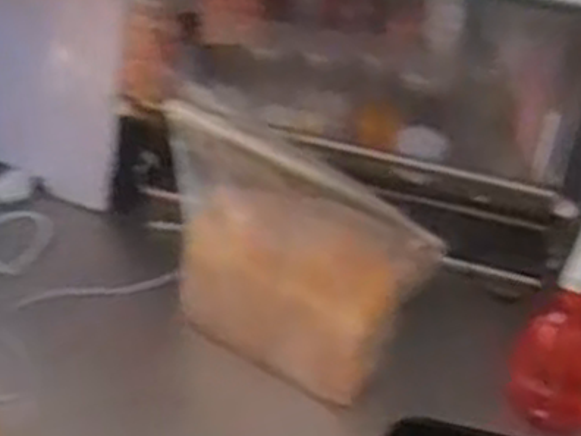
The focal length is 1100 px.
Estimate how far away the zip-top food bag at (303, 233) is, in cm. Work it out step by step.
Edge pixels: (162, 109), (435, 270)
Physical size: about 28.5 cm
Apparent size = sqrt((435 - 162)^2 + (270 - 109)^2) = 317 px
Distance from the camera = focal length * physical size / apparent size = 1100 * 28.5 / 317 = 98.9 cm
